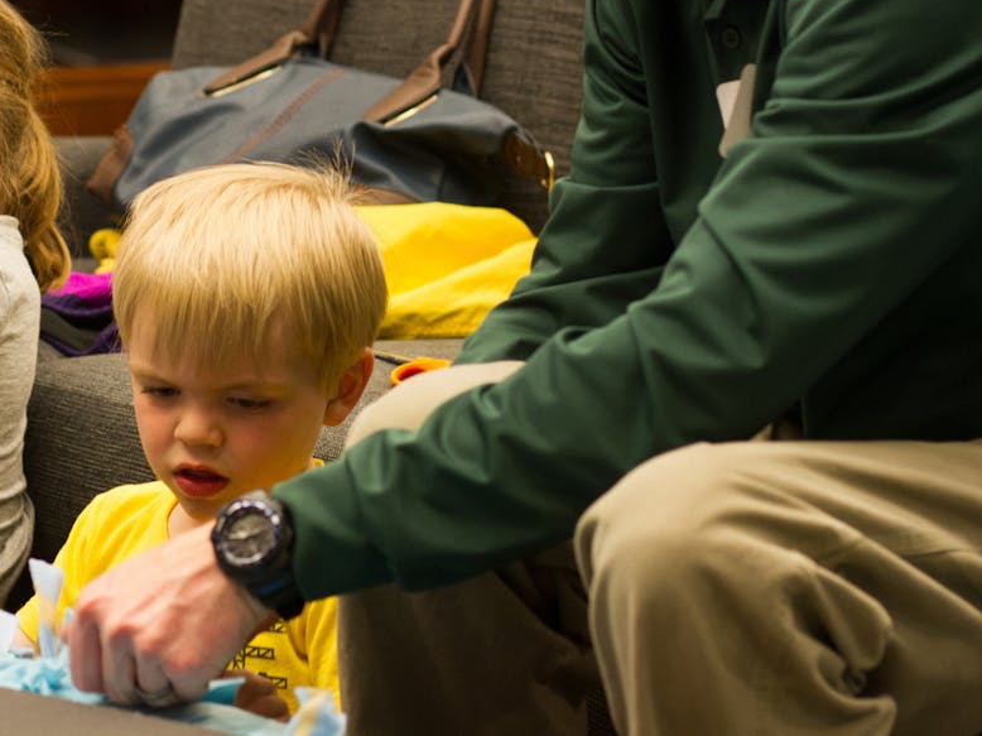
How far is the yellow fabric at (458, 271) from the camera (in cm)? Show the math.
Endpoints: (376, 239), (537, 239)
Physical size ≈ 12.1 cm
Size in the image = 537 − 376 = 161 px
Focal length ≈ 4410 px
Distance from the camera = focal length × physical size / size in the image = 4410 × 12.1 / 161 = 331.4 cm
